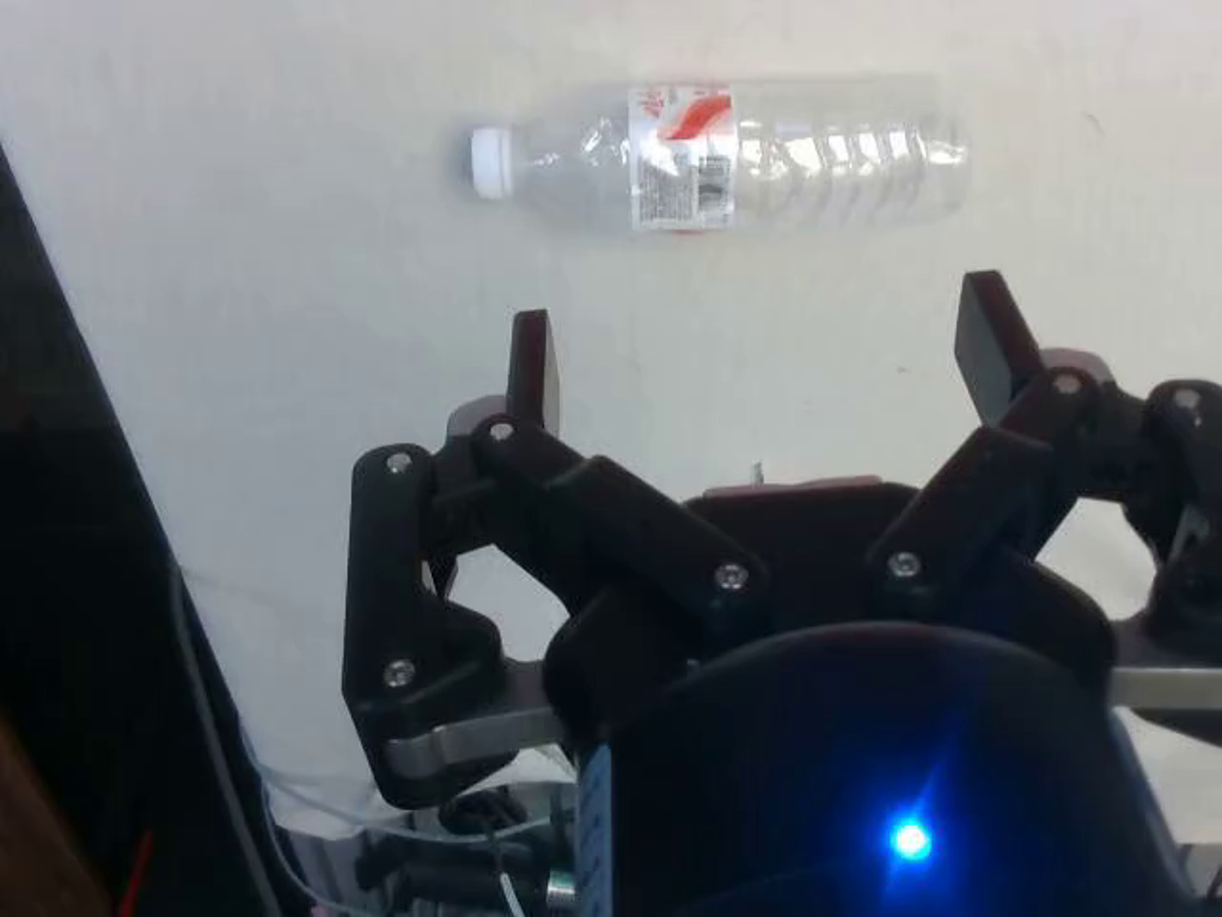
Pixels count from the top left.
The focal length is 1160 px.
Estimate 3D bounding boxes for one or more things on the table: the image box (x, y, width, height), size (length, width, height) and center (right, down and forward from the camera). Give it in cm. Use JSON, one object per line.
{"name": "clear plastic bottle", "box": [472, 76, 496, 155], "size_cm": [23.5, 6.1, 6.5], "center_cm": [5.6, -14.3, 54.5]}

